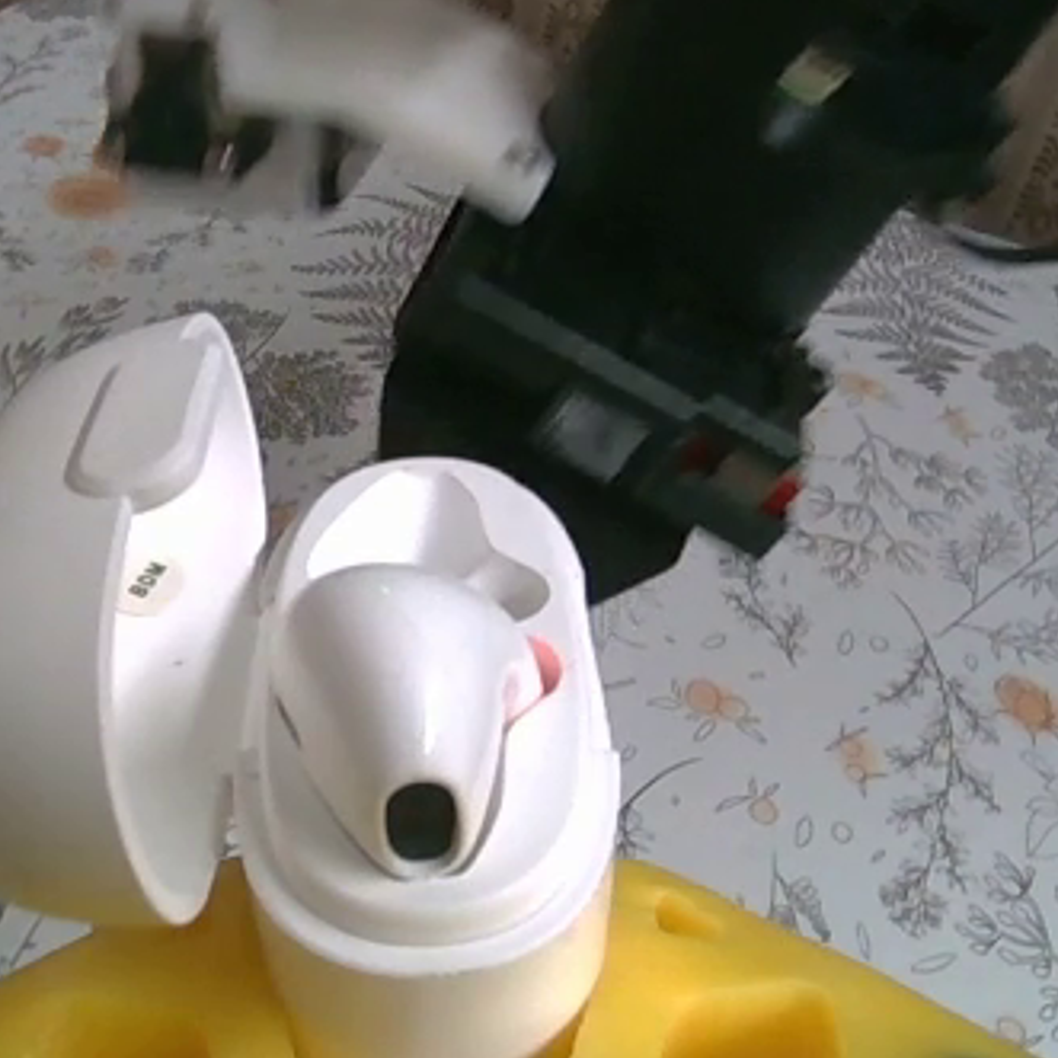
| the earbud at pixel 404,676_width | 0.013 meters. |
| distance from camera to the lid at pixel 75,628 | 0.056 meters. |
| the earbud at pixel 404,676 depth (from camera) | 0.060 meters. |
